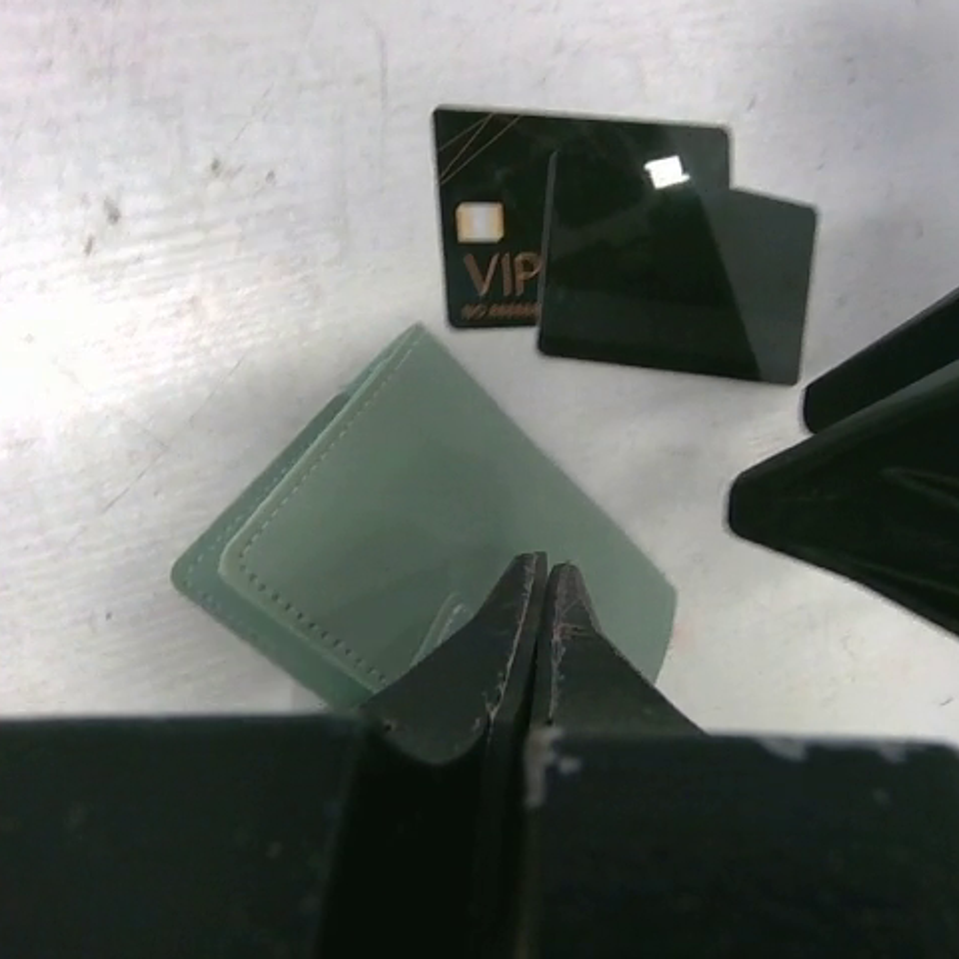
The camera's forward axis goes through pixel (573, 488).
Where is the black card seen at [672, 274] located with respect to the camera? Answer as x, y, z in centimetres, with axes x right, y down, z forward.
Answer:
2.7, -5.9, 21.7
